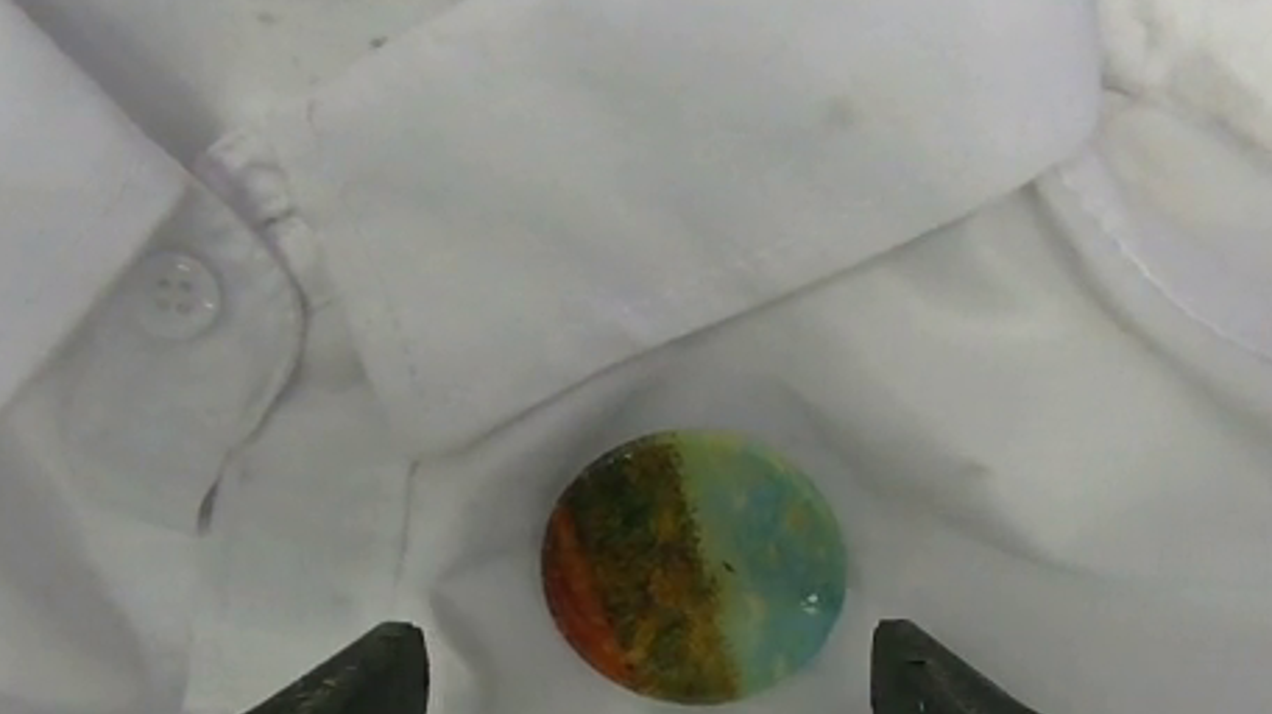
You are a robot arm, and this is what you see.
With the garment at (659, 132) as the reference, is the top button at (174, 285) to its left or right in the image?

left

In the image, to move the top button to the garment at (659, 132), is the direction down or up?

up

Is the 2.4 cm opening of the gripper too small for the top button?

no

